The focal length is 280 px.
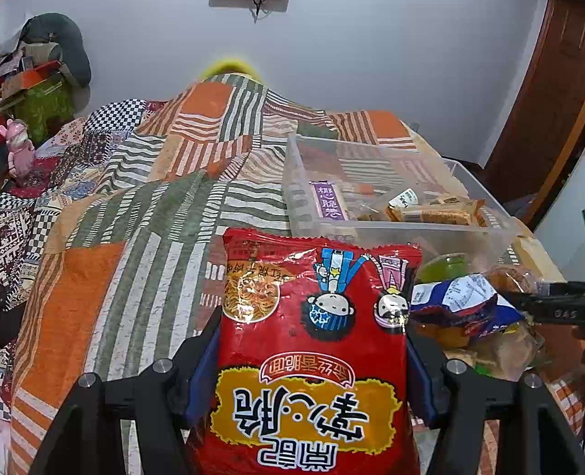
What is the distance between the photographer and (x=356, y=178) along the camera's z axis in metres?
0.359

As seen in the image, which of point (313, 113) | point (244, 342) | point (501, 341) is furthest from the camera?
point (313, 113)

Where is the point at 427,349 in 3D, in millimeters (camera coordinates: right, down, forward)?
(44, 37, 79)

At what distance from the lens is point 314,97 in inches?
60.70

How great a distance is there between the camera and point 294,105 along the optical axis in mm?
834

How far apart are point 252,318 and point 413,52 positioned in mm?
1900

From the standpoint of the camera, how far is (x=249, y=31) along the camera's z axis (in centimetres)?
119.3

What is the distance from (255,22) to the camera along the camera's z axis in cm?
116.0

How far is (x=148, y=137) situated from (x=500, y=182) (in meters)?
2.398

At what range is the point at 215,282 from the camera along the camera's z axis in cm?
24.2

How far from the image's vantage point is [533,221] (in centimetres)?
104.8

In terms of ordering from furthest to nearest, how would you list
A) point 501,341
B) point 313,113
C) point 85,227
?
point 313,113, point 85,227, point 501,341

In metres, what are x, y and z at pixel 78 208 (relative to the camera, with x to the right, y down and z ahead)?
(-0.309, -0.041, 0.315)

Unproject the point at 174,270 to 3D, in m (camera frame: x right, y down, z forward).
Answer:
(-0.108, 0.030, 0.239)

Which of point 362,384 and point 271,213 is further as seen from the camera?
point 271,213

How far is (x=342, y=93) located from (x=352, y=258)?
5.659 ft

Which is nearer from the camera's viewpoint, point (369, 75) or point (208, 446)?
point (208, 446)

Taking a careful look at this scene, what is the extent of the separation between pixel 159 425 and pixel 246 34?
64.21 inches

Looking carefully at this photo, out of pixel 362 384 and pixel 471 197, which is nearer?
pixel 362 384

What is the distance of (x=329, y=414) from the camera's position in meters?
0.070

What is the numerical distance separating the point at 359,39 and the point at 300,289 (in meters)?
1.708

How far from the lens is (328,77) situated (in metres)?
1.457

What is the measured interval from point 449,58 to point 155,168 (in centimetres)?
190.4
